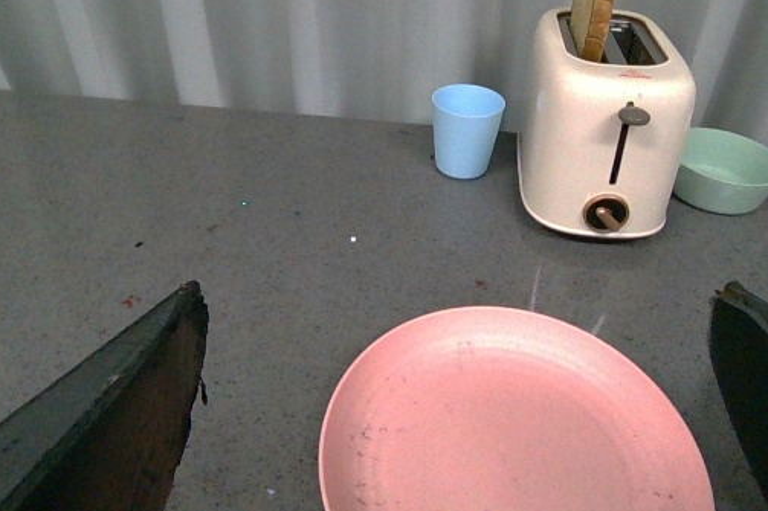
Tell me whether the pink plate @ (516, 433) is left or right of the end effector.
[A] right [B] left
A
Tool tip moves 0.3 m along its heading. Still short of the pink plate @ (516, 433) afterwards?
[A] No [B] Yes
A
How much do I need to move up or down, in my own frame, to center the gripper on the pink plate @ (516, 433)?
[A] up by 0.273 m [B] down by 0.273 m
B
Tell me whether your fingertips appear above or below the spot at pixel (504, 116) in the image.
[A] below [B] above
A
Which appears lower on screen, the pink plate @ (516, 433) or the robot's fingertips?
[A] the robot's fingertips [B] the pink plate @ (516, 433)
B
